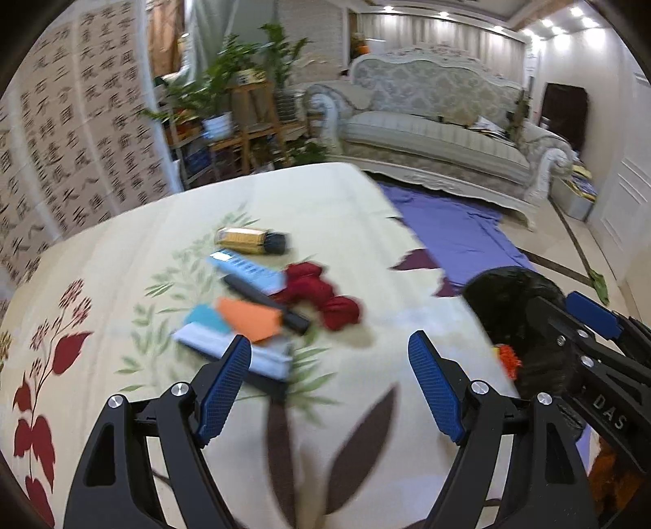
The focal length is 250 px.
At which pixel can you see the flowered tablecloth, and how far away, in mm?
(346, 212), 280 mm

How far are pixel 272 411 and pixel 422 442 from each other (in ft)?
0.306

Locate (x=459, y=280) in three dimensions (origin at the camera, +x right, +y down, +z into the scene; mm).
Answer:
(583, 30, 1015)

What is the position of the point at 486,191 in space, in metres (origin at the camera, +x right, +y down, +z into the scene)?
(1.012, -0.529, 1.314)

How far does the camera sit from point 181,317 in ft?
0.606

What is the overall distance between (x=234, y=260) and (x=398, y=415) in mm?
185

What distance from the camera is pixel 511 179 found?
1167mm

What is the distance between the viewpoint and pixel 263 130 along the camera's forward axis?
1.150 metres

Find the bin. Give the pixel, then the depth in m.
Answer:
(505, 289), 0.309 m

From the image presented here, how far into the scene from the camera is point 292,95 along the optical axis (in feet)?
3.747

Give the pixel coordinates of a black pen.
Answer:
(267, 301)

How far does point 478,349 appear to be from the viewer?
0.509 feet

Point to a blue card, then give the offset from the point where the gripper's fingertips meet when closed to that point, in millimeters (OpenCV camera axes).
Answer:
[248, 271], offset (-70, -37, 80)

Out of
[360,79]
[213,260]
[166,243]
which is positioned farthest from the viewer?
[360,79]

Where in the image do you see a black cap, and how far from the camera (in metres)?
[275, 243], 0.223 metres

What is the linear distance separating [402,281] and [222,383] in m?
0.164

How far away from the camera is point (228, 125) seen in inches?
41.34

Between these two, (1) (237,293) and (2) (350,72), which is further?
(2) (350,72)

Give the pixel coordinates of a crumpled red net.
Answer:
(322,295)

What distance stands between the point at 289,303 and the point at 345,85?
76.44 inches

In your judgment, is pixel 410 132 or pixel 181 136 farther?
pixel 410 132

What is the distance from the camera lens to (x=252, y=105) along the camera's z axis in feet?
3.851

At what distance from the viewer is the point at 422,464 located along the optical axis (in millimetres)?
106
